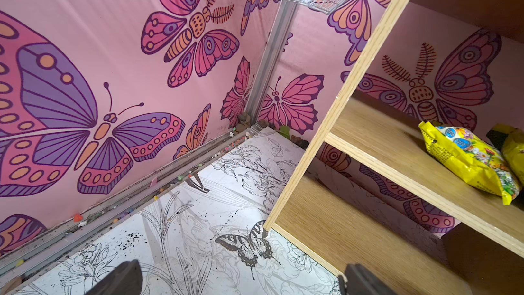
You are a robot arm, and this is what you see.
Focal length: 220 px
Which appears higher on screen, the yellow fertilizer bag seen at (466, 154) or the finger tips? the yellow fertilizer bag seen at (466, 154)
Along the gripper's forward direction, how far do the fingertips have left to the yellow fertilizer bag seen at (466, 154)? 14.8 cm
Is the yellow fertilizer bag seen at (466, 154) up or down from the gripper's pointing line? down
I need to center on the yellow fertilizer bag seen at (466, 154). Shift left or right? right
